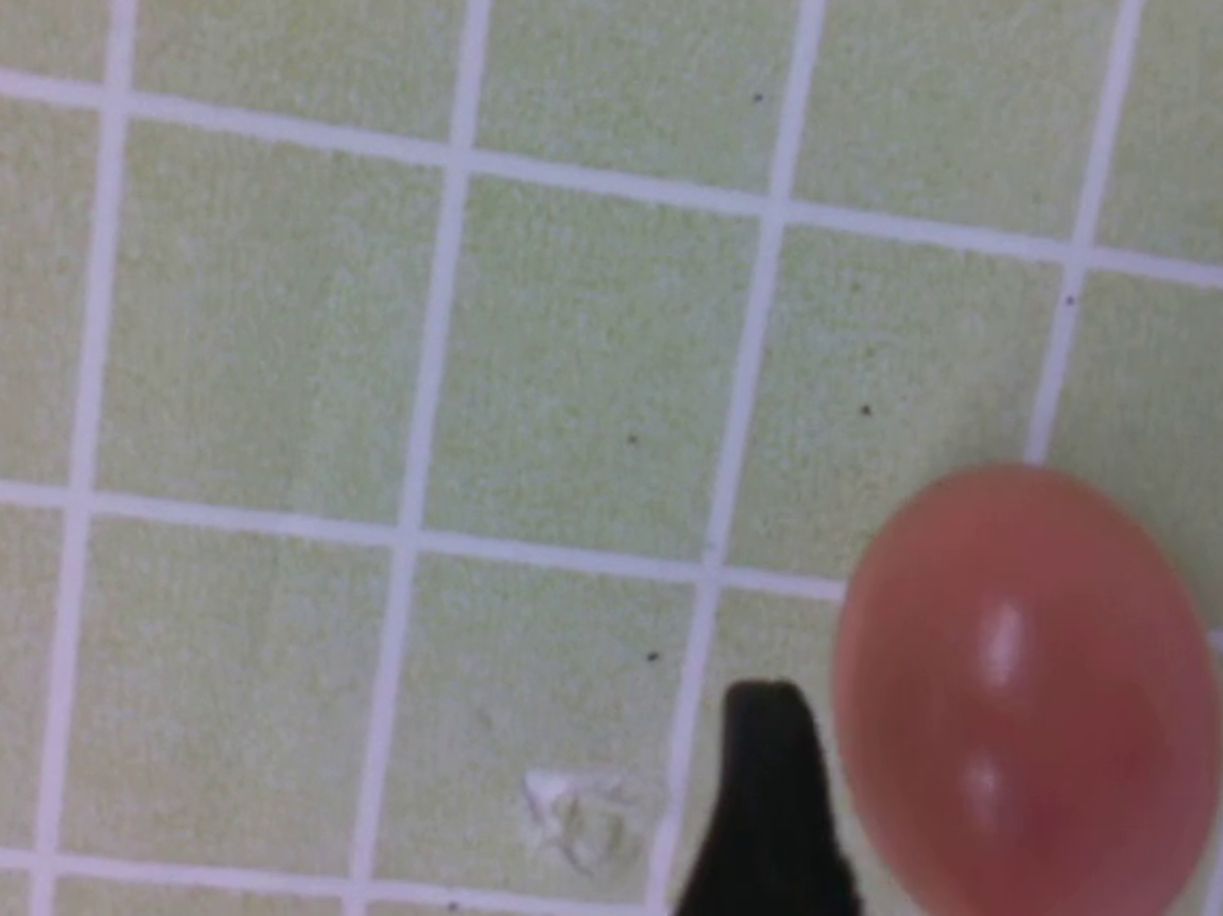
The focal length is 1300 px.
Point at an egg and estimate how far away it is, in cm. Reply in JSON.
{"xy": [1026, 693], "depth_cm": 14.1}
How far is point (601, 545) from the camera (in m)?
0.17
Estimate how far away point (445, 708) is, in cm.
17.5
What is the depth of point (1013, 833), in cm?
14.2
